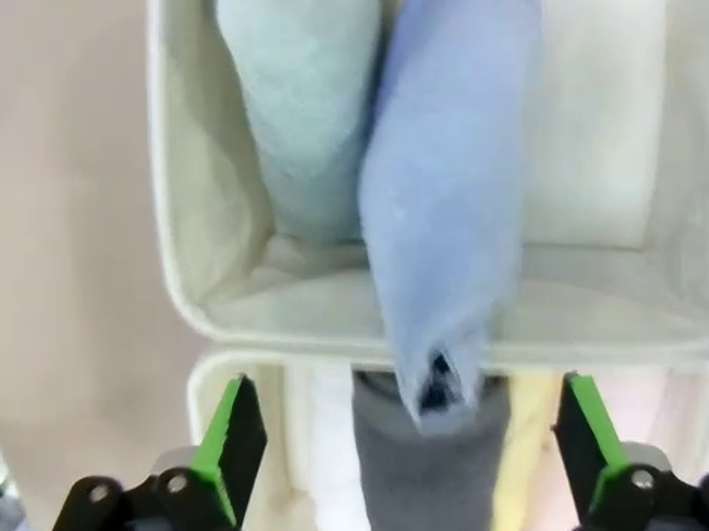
| bins pixel | (578,298) |
| the surface at (615,44) to the surface at (582,29) dist | 24 mm |
